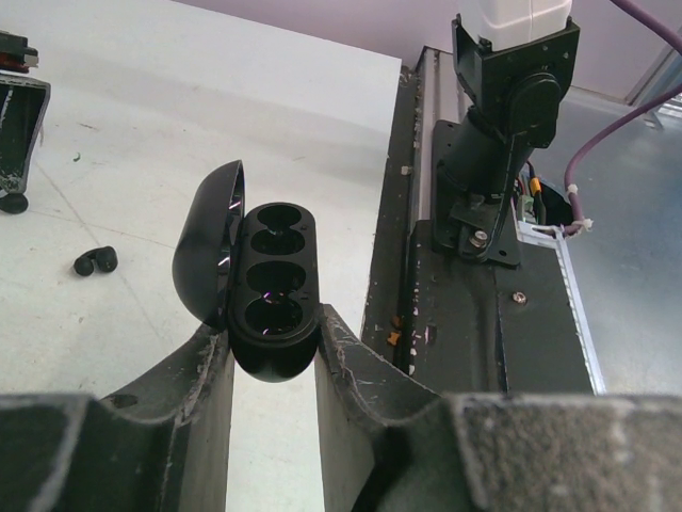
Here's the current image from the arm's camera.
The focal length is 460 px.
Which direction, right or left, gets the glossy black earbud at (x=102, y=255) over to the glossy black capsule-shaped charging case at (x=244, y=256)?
Right
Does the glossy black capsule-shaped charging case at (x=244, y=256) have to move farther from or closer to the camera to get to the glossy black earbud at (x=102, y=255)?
Farther
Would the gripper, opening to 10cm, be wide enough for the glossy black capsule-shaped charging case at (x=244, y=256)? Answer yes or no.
Yes
